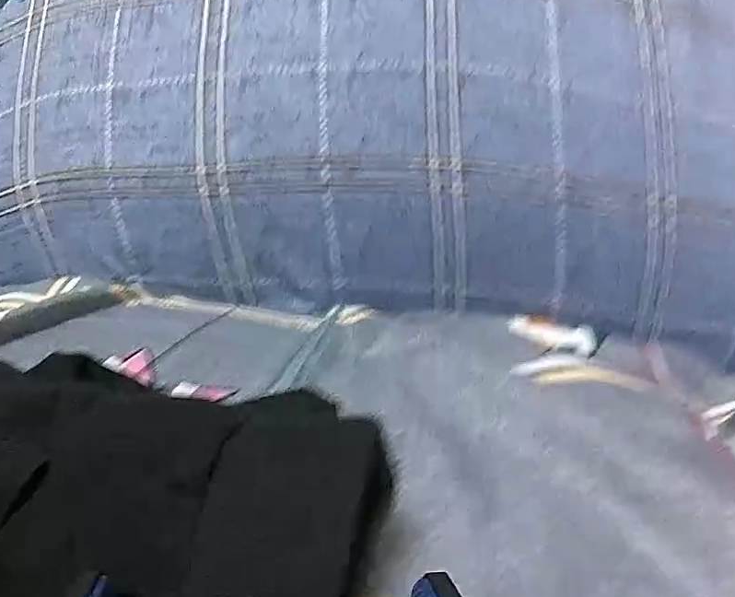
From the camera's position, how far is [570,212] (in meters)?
0.374

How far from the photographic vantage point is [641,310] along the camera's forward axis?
1.260 ft

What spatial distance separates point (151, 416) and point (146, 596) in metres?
0.064

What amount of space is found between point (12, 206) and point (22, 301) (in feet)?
0.289

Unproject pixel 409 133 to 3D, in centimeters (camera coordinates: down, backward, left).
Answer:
(-11.3, -37.4, -3.1)

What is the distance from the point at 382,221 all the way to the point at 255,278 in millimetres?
100

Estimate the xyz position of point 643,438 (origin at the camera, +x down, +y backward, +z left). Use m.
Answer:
(0.057, -0.239, -0.132)

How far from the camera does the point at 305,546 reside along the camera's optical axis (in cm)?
12.3

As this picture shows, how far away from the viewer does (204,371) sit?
0.278 meters

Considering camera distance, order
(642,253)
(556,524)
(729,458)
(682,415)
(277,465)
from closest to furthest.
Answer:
(277,465)
(556,524)
(729,458)
(682,415)
(642,253)

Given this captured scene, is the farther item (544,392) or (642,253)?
(642,253)

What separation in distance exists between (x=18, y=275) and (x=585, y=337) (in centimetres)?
44.7

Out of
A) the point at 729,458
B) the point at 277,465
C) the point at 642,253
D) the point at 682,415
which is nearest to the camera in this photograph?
the point at 277,465

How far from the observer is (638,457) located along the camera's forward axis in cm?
22.4

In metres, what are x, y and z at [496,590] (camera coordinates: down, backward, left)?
(0.093, -0.166, -0.046)

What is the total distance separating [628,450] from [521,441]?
5.1 cm

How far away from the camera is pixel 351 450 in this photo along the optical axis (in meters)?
0.149

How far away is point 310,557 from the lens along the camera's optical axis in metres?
0.121

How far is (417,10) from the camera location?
0.365 meters

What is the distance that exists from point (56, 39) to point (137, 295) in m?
0.229

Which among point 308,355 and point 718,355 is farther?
point 718,355

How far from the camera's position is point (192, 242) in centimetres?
39.6
